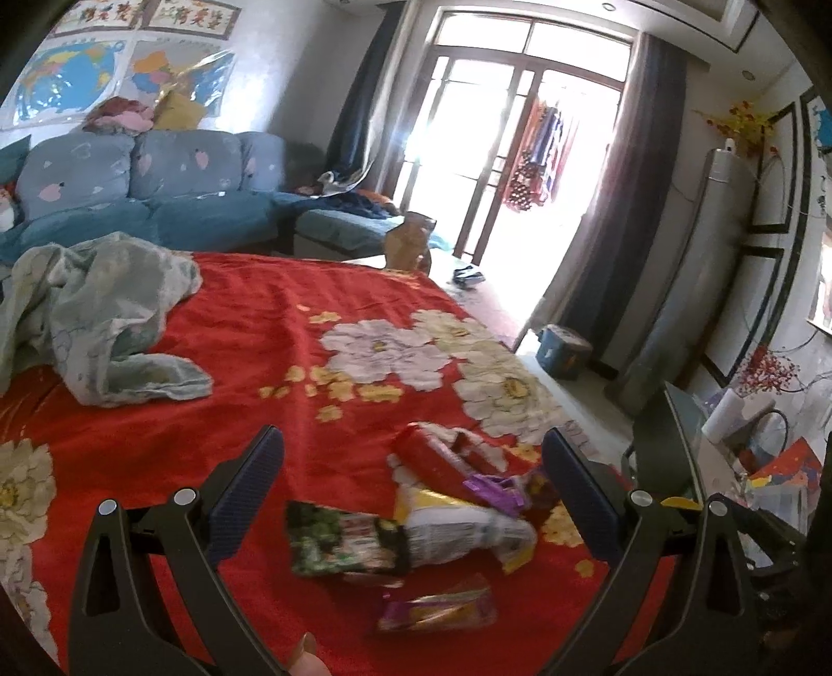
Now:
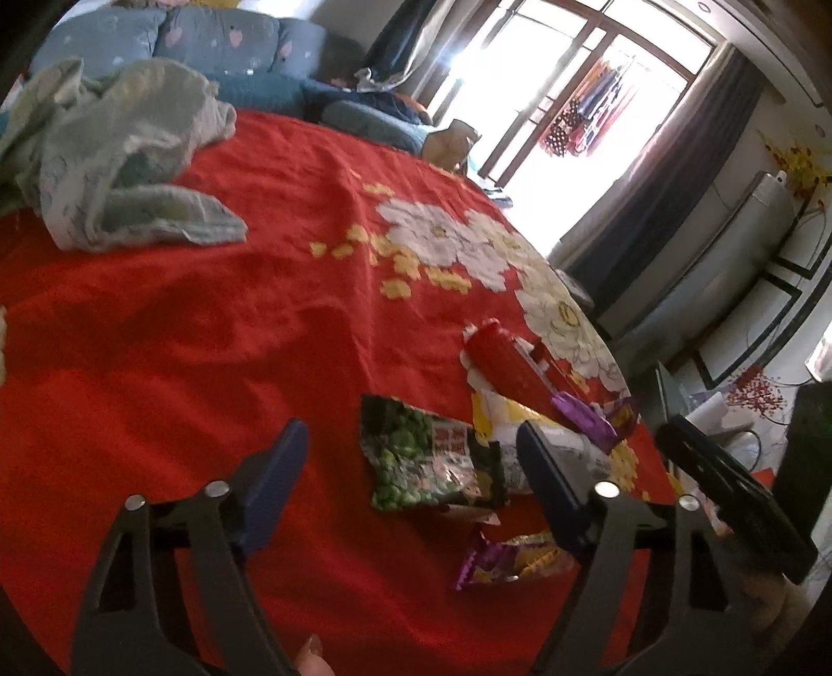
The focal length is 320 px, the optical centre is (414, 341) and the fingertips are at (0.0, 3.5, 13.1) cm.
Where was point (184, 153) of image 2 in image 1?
[158, 322]
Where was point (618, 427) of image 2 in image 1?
[535, 494]
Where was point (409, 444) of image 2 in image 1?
[325, 532]
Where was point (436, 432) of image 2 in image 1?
[344, 522]
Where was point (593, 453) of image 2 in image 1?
[501, 523]
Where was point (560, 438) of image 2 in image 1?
[462, 515]
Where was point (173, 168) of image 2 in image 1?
[152, 336]
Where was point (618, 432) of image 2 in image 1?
[532, 499]
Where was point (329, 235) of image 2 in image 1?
[274, 378]
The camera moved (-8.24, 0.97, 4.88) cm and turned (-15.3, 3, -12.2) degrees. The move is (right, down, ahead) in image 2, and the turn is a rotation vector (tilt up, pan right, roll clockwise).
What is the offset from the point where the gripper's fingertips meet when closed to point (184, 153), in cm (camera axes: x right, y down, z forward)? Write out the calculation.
Match in image 1: (158, 322)
Lens distortion: too large to triangulate
Depth ≈ 17.5 cm
Right of the camera ≈ -18.8 cm
Down from the camera ≈ -15.3 cm
Offset = (right, down, depth) - fingertips = (-18.8, -15.3, 17.5) - (0.0, 3.5, 13.1) = (-18.8, -18.8, 4.4) cm
Between the fingers? no
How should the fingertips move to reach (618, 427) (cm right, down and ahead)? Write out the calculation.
Match in image 1: (535, 494)
Lens distortion: too large to triangulate
Depth ≈ 18.4 cm
Right of the camera ≈ 14.2 cm
Down from the camera ≈ 6.0 cm
Offset = (right, down, depth) - fingertips = (14.2, 6.0, 18.4) - (0.0, 3.5, 13.1) = (14.2, 2.5, 5.3) cm
Between the fingers? no
